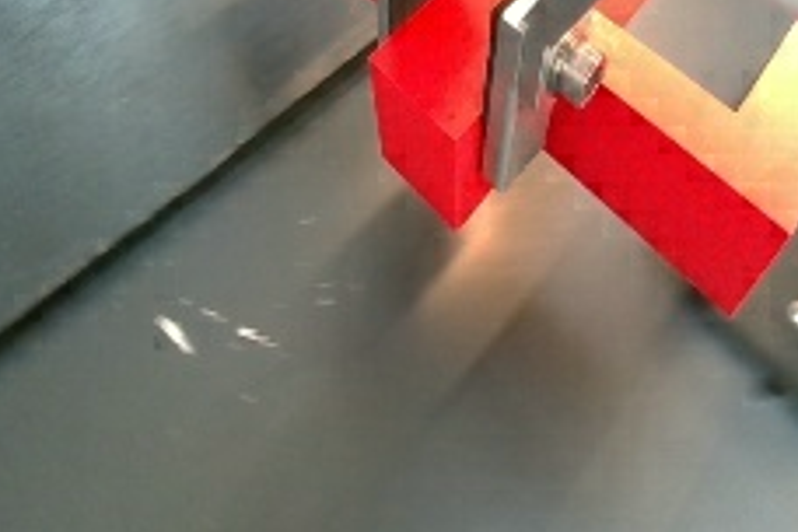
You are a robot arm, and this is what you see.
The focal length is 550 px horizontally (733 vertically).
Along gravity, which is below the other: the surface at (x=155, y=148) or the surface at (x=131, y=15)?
The surface at (x=155, y=148).
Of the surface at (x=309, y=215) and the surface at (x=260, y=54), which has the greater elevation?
The surface at (x=260, y=54).
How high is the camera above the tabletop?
18.9 cm.
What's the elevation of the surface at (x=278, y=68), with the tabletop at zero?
1.9 cm.
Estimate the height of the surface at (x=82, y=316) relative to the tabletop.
0.0 cm.
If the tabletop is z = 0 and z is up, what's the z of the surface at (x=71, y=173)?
2.6 cm.
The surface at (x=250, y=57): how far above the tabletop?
2.5 cm.
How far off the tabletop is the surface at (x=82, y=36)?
4.9 cm.
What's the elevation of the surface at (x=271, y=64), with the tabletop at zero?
2.0 cm.
